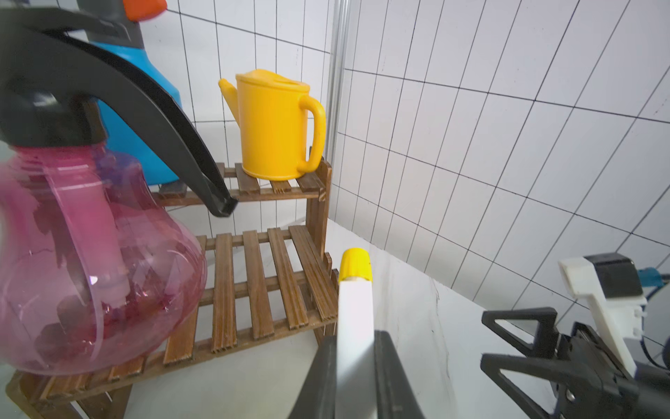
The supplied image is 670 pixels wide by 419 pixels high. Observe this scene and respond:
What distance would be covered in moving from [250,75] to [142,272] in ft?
0.723

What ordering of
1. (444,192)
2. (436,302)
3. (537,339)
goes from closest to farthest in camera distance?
(537,339) < (436,302) < (444,192)

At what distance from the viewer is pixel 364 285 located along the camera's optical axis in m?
0.097

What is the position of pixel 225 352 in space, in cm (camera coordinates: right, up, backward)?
(-12.8, -14.3, -25.1)

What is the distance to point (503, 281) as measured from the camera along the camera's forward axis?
0.564 m

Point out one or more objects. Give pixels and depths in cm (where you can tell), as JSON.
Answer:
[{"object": "pink pump sprayer", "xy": [90, 271], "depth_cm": 16.4}, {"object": "shelf rack", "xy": [254, 271], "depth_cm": 33.3}, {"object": "blue bottle", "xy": [131, 143]}, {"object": "yellow watering can", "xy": [275, 127], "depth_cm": 29.4}]

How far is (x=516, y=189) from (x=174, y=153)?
579mm

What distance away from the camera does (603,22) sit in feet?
1.166

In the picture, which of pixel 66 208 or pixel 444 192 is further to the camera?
pixel 444 192

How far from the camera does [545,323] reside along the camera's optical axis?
0.860ft

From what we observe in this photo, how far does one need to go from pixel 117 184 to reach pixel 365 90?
1.891 ft

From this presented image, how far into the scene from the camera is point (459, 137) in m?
0.525

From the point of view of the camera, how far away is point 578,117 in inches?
15.85

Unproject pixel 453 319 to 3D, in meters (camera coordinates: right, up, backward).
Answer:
(0.233, -0.220, -0.506)

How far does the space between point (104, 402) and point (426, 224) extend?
64.6 cm

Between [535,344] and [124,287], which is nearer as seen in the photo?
[124,287]

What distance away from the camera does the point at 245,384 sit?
0.349 metres

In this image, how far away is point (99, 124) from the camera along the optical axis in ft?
0.542
